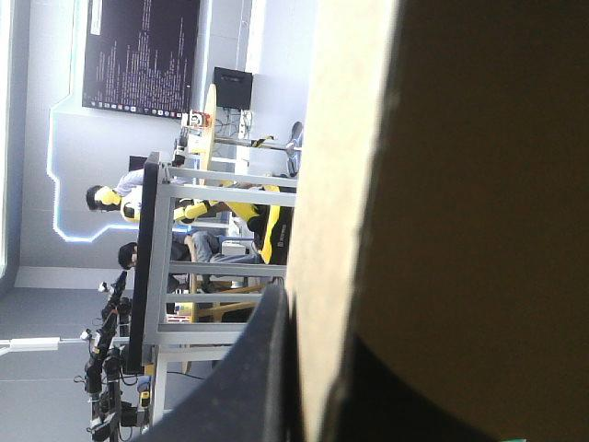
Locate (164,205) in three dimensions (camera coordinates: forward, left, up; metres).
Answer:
(1.757, 0.487, -0.029)

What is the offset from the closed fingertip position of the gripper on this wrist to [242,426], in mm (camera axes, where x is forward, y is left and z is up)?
(-59, 8, 1)

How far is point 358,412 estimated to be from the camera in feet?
0.211

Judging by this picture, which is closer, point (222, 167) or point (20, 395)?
point (20, 395)

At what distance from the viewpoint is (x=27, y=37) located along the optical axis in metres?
5.084

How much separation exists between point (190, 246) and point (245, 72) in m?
2.188

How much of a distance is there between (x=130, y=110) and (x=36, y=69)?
1.064 meters

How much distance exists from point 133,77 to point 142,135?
67.7 centimetres

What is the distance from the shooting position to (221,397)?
7.0cm

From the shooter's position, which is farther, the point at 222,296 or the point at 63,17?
the point at 63,17

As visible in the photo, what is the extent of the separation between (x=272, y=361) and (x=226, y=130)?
5415 mm

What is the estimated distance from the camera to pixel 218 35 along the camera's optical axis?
17.859 ft

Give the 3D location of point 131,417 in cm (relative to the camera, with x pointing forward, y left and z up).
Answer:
(224.9, 78.0, -107.3)

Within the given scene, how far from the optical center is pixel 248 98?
5.365 m

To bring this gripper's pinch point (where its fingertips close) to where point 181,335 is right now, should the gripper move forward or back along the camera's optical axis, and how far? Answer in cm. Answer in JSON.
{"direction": "forward", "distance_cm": 171.1}

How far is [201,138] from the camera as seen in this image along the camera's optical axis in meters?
3.617

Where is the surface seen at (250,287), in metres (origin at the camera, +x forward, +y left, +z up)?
(3.702, 0.326, -0.728)

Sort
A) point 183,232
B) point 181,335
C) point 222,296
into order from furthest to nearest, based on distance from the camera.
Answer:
1. point 183,232
2. point 222,296
3. point 181,335

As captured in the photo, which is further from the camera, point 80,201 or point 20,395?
point 80,201

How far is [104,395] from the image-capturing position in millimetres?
1936

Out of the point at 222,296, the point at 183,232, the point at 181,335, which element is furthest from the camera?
the point at 183,232

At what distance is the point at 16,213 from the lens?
17.545 feet

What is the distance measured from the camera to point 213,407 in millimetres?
67

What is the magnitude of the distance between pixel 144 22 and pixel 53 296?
3.321 metres

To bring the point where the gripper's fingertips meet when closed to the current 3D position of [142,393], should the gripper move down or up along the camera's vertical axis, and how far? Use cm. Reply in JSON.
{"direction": "down", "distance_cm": 91.9}

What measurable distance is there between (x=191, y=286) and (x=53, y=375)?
125.2 cm

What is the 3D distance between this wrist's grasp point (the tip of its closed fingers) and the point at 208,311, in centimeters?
355.0
